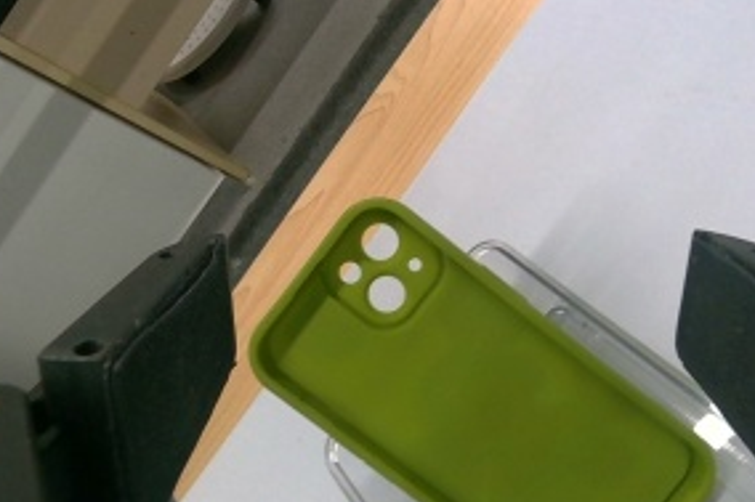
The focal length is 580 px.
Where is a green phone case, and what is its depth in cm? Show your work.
Pixel: (471, 391)
Opposite edges: (416, 499), (552, 322)
Apparent span = sqrt((552 - 416)^2 + (499 - 322)^2) = 223 px
True span: about 7.5 cm
Depth = focal length * true span / apparent span = 580 * 7.5 / 223 = 19.5 cm
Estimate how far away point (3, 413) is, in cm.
6.1
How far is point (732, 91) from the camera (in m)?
0.243
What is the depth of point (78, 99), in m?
1.130
